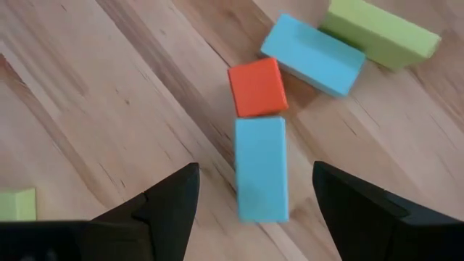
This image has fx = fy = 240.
### After turning the printed photo 180 degrees, which side of the green bar at x=380, y=29 is the red cube at x=255, y=86 on, left or right?
right

### If the green bar at x=380, y=29 had to be moved to sit on the centre marker, should it go right or left?
left

